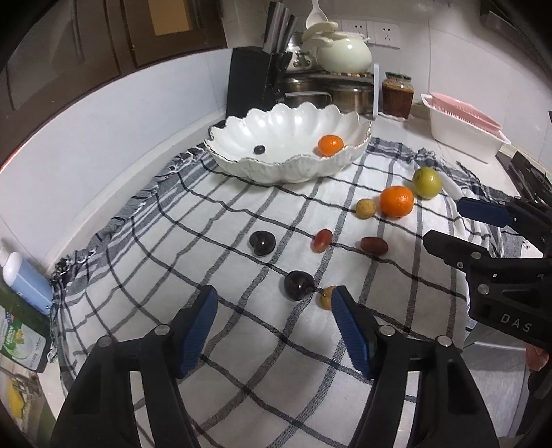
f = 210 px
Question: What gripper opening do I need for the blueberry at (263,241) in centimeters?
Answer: 2.6

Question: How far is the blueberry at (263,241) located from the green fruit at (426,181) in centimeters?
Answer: 23.9

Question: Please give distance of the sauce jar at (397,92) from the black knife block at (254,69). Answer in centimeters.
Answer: 40.5

